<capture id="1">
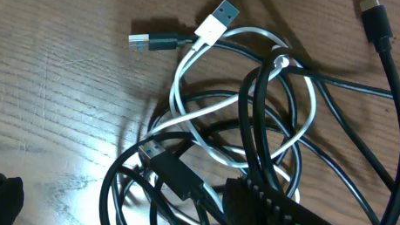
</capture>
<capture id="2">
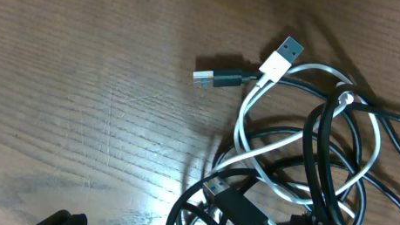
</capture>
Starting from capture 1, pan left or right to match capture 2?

left

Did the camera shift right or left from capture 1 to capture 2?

left

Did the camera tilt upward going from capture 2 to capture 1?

no

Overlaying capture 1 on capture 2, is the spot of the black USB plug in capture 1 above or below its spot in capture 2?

above

